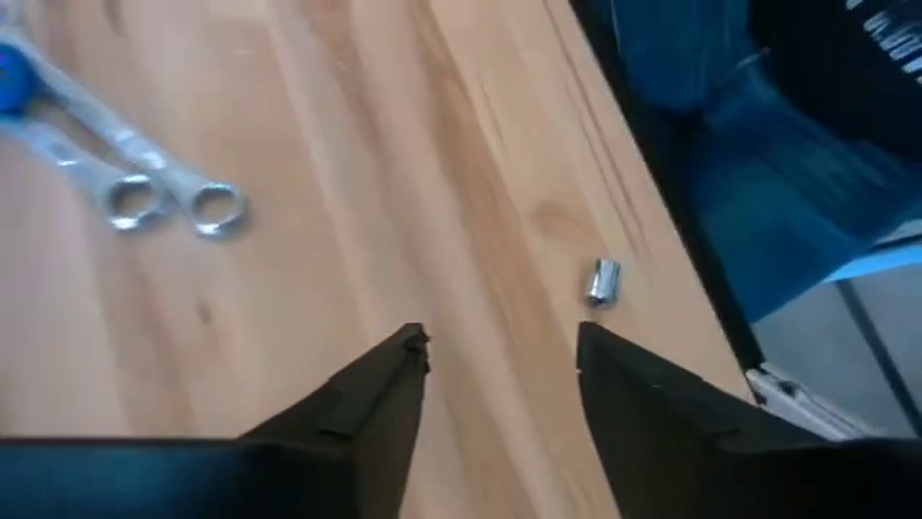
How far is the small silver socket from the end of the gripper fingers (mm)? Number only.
139
